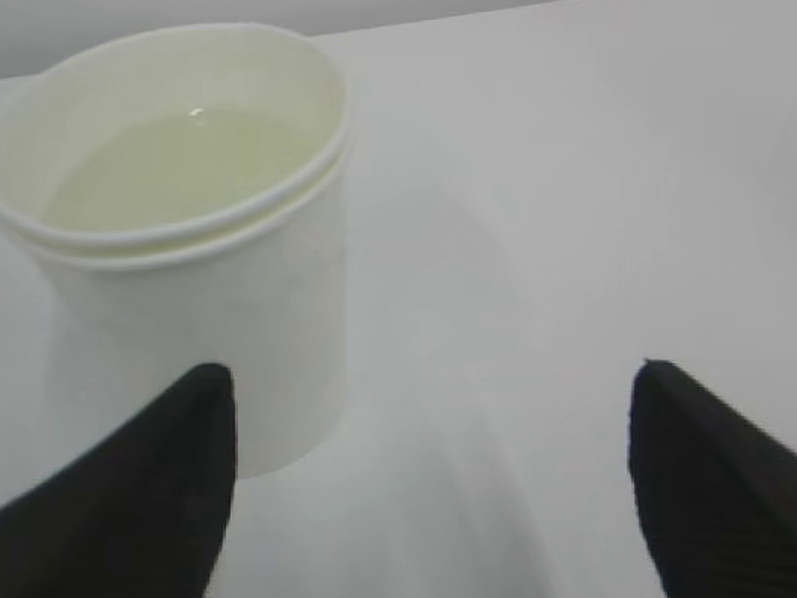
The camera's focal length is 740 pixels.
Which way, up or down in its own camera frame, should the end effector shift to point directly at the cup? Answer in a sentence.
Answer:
In image space, the end effector points at the cup after moving up.
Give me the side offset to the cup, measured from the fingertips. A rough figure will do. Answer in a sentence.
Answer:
Centering the tool tip on the cup calls for a sideways translation of 3 cm left.
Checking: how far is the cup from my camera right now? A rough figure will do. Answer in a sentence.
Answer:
The cup appears at a camera distance of 13 cm.
